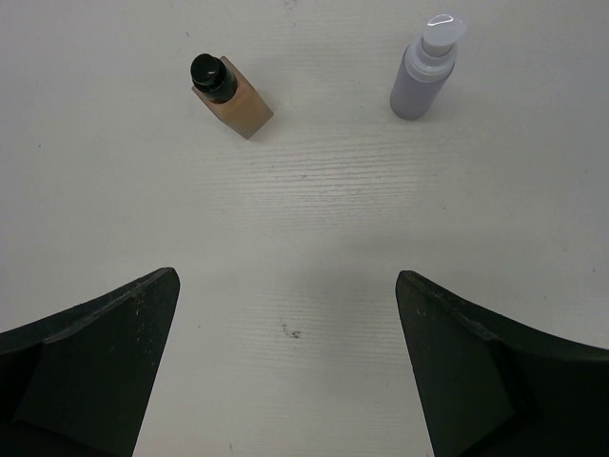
> Is the tan bottle located at (225, 90) on the gripper's line, within 0.02 metres?
No
> How far is the white bottle located at (428, 61) in front of your fingers, counting only the gripper's forward direction?
0.119 metres
> How far must I translate sideways so my jaws align with the white bottle located at (428, 61)?
0.074 metres to the right
